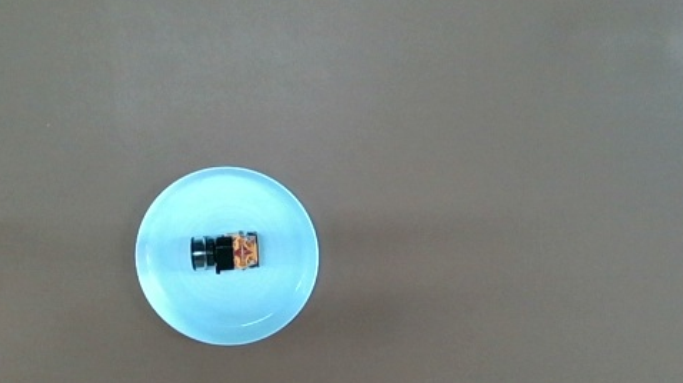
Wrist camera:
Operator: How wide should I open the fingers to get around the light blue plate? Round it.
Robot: 18 centimeters.
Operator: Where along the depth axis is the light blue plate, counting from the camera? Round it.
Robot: 59 centimeters.
